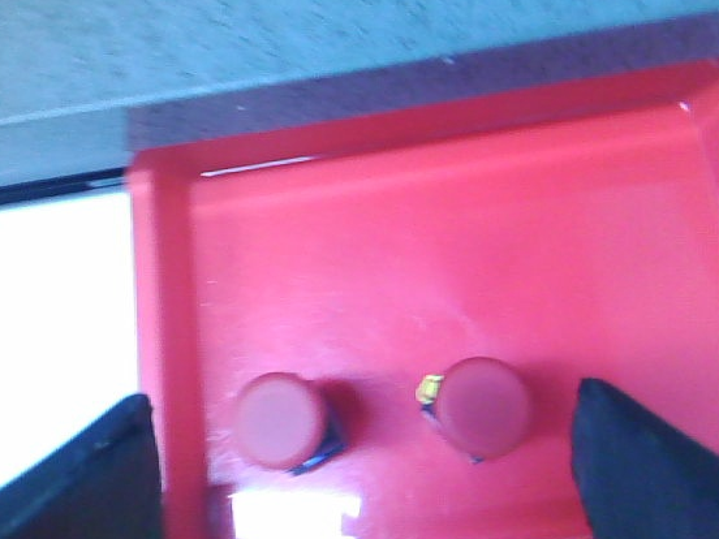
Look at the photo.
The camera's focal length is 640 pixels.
- What's the distance to the surface at <57, 393> from the camera position?
- 13 inches
- depth from camera for the surface at <293, 362>
- 13 inches
- What's the camera's distance to the surface at <268, 218>?
- 14 inches
- Estimate the real-world distance between the surface at <108, 421> and the surface at <684, 39>.
- 11 inches
- The surface at <530, 384>: more than 27 inches from the lens or not?
- No
- Give me the depth of the surface at <661, 468>.
- 3 inches
- distance from camera to the surface at <108, 421>?
- 4 inches
